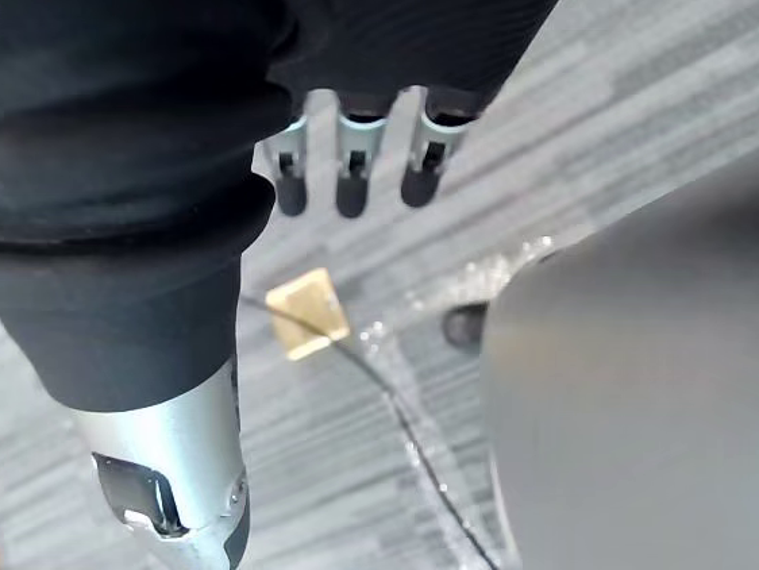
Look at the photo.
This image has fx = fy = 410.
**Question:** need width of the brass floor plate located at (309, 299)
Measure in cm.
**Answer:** Around 12.1cm, I'd say.

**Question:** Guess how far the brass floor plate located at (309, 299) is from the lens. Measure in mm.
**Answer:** Maybe 697mm.

